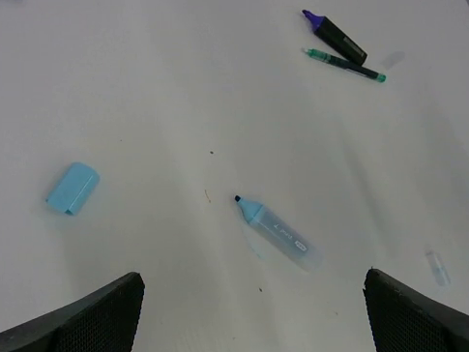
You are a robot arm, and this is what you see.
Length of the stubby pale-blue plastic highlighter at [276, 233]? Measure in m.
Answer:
0.105 m
